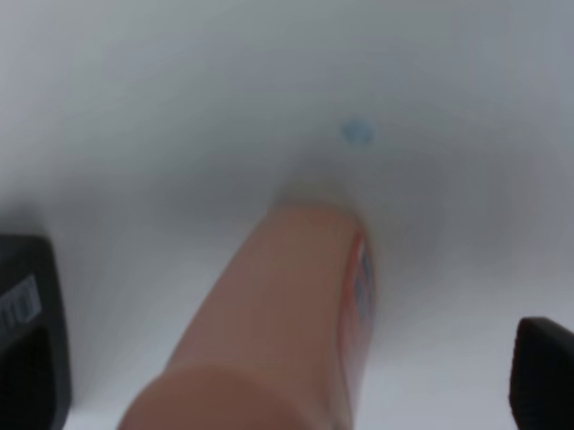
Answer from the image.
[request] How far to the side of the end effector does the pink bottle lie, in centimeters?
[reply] left: 0.4 centimeters
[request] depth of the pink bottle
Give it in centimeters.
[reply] 8.7 centimeters
